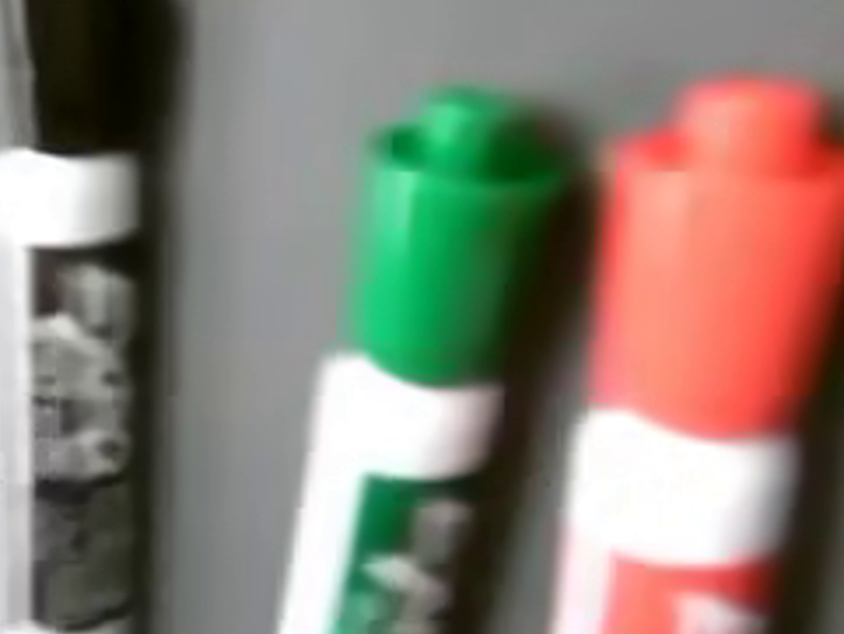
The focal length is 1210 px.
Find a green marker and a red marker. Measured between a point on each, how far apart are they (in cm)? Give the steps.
Green marker: at (464, 180), depth ≈ 10.4 cm
Red marker: at (726, 225), depth ≈ 8.6 cm
Difference in the image plane ≈ 1.7 cm
Depth difference = 10.4 - 8.6 = 1.8 cm
Distance = sqrt(difference in the image plane^2 + depth difference^2) = sqrt(1.7^2 + 1.8^2) = 2.5 cm
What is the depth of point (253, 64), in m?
0.134
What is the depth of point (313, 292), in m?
0.139
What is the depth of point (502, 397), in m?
0.124
